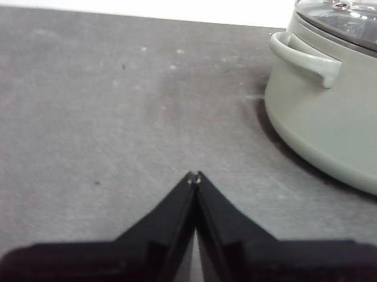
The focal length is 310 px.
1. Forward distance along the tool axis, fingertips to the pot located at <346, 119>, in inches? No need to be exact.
5
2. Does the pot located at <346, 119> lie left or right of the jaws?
right
